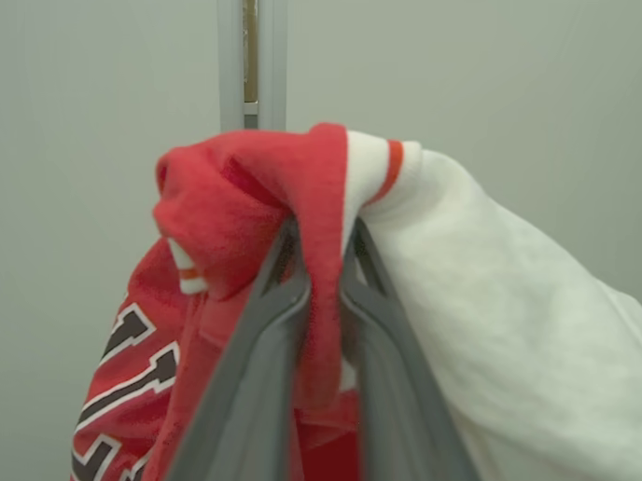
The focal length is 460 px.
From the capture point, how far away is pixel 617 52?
0.814m

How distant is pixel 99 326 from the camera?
582 mm

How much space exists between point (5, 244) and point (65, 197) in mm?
86

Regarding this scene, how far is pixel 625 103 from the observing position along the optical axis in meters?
0.854

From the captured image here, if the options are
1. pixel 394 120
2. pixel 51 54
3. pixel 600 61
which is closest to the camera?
pixel 51 54

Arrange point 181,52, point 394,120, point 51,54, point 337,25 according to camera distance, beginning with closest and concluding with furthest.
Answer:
point 51,54 → point 181,52 → point 337,25 → point 394,120

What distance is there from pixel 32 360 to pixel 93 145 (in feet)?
0.908

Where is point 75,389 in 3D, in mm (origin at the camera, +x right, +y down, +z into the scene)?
(-316, 191, 588)

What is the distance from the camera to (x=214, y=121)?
1.907 feet

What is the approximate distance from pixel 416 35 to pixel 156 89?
38.0cm

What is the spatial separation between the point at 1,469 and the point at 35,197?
353 millimetres

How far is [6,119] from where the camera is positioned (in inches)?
19.22

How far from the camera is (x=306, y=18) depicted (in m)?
0.589

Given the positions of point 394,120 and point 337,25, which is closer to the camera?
point 337,25

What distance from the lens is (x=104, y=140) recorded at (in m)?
0.534

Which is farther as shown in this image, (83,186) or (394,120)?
(394,120)

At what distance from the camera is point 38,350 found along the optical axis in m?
0.560

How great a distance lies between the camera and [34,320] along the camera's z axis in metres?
0.549

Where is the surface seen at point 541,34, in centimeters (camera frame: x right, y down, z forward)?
(36.7, -34.3, 74.0)

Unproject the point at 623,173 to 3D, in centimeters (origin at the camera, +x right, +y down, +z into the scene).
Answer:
(59.2, -13.1, 89.4)

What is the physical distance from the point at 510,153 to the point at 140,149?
1.928 feet

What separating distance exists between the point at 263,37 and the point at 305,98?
0.097 metres

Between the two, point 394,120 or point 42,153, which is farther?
point 394,120
